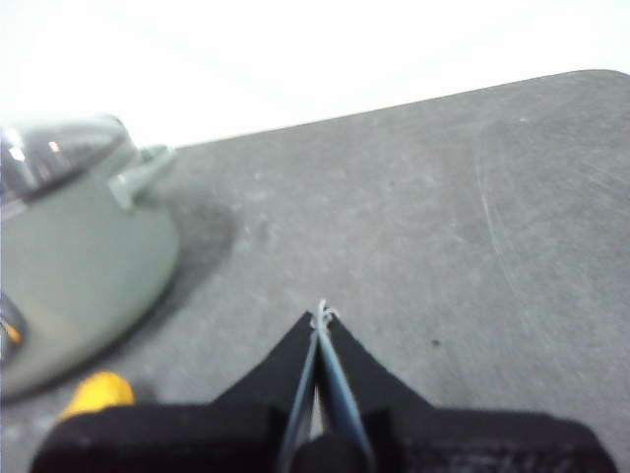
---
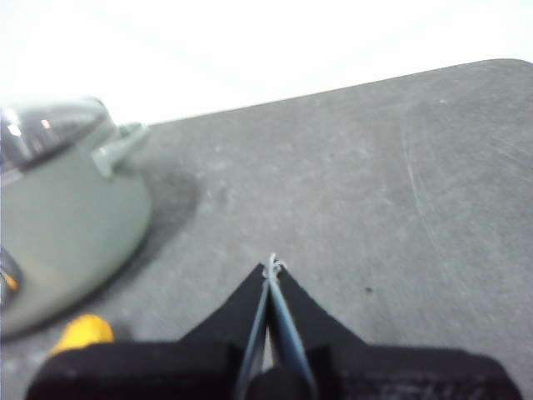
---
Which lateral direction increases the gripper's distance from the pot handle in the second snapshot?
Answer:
right
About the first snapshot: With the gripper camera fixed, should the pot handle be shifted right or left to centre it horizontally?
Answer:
right
